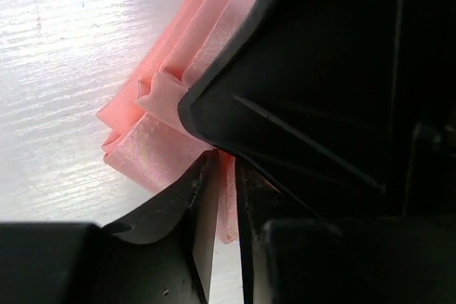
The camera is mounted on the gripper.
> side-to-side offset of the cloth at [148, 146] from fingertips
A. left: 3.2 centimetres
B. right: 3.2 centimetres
A
